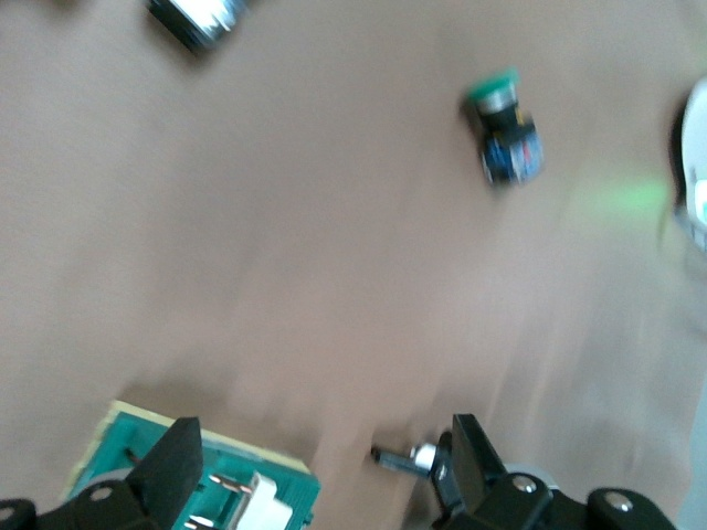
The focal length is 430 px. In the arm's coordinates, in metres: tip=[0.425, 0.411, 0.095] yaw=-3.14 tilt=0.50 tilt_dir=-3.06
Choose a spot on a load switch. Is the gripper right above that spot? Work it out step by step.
Load switch: pixel (210, 491)
Spot straight below the gripper: (255, 358)
Offset right in the image ≈ -0.035 m
Offset up in the image ≈ -0.052 m
Image right, in the arm's axes = (cos(yaw), sin(yaw)) = (cos(-3.14), sin(-3.14)) = (-1.000, -0.002)
Image up, in the arm's axes = (-sin(yaw), cos(yaw)) = (0.002, -1.000)
Move = offset right × image right + offset up × image up = -0.035 × (-1.000, -0.002) + (-0.052) × (0.002, -1.000) = (0.035, 0.052) m
New position = tip + move = (0.425, 0.411) + (0.035, 0.052) = (0.460, 0.463) m
Distance to move = √(0.035² + 0.052²) = 0.063 m
Lined up (within 0.02 m)? 0.063 ≥ 0.02, so no
